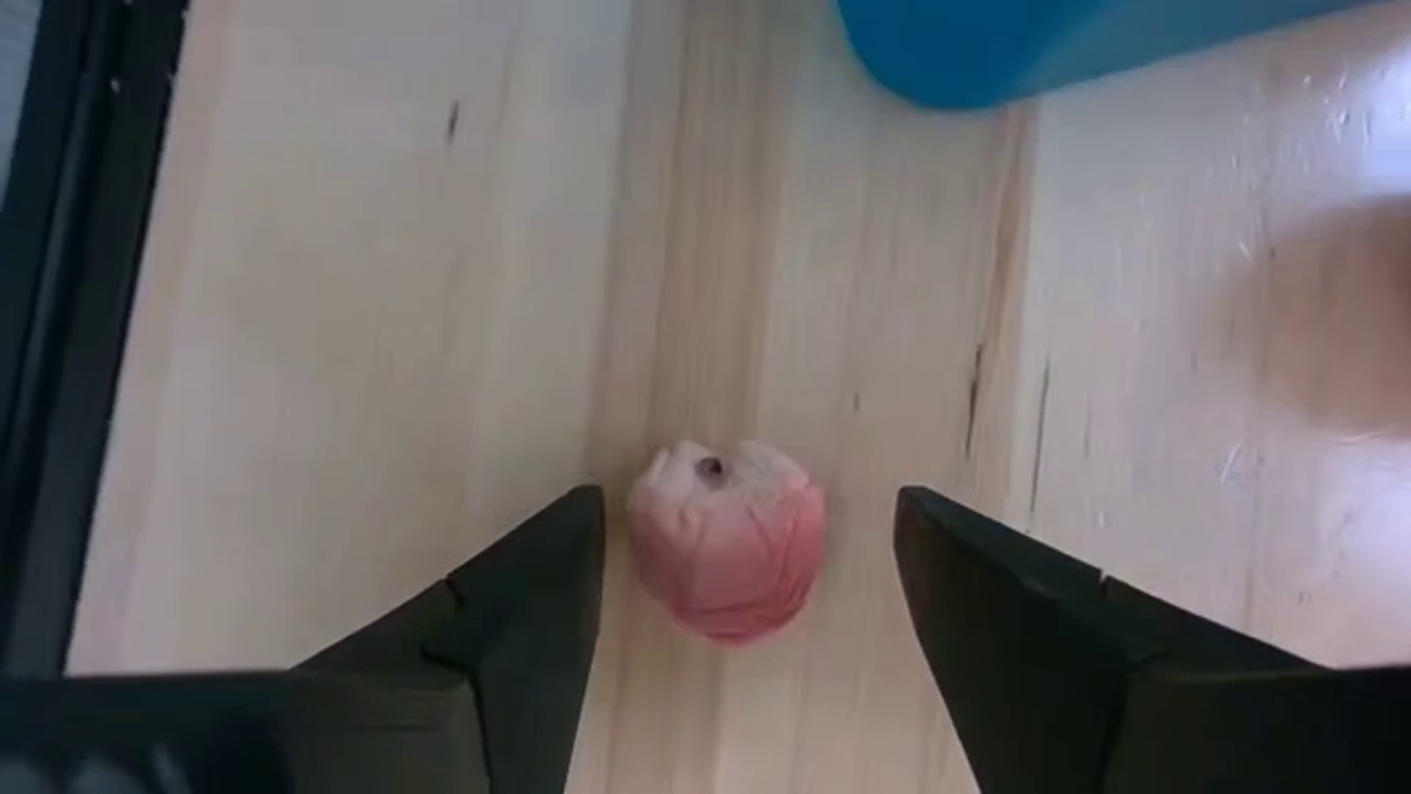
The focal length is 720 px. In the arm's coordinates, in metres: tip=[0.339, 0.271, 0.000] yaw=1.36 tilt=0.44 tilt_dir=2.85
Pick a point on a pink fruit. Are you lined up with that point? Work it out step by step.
Pink fruit: at (728, 537)
Going straight down, the gripper lands at: (769, 518)
Gap right in the image ≈ -0.008 m
Gap up in the image ≈ -0.001 m
Image right, in the arm's axes = (cos(yaw), sin(yaw)) = (cos(1.36), sin(1.36)) = (0.209, 0.978)
Image up, in the arm's axes = (-sin(yaw), cos(yaw)) = (-0.978, 0.209)
Move = gap right · image right + gap up · image up = -0.008 · (0.209, 0.978) + (-0.001) · (-0.978, 0.209) = (-0.001, -0.008) m
New position = tip + move = (0.339, 0.271) + (-0.001, -0.008) = (0.338, 0.263) m
Length of the move = √((-0.001)² + (-0.008)²) = 0.008 m
Lined up (within 0.02 m)? 0.008 < 0.02, so yes
